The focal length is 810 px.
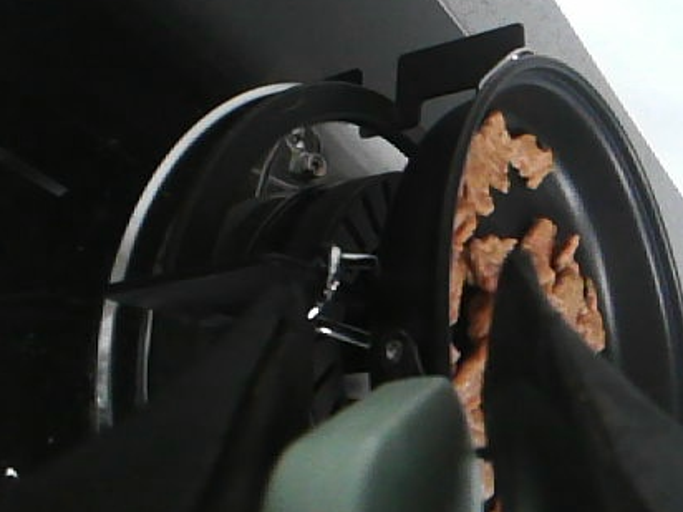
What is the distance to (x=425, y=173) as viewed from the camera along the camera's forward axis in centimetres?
17.7

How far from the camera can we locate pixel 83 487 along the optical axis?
0.235 ft

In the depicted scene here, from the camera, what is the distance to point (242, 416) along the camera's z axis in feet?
0.286

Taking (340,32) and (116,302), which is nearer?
(116,302)

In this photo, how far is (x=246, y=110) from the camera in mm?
236

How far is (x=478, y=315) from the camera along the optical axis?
0.663ft

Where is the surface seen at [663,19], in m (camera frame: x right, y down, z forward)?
(0.191, -0.140, 0.457)

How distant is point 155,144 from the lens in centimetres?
22.3

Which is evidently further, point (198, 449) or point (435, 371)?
point (435, 371)

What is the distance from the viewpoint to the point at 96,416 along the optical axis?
20.0 centimetres

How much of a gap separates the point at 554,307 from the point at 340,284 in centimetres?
7.1

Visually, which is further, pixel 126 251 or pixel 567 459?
pixel 126 251

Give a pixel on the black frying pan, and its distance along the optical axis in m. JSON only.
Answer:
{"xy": [650, 249], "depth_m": 0.275}

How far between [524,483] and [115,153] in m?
0.145

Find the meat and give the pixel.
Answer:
[541, 246]

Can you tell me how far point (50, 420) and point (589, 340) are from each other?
0.517ft

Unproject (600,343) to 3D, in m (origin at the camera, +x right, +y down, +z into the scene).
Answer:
(0.088, 0.030, 0.276)

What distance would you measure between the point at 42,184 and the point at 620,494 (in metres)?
0.160

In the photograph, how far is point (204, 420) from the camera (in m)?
0.084
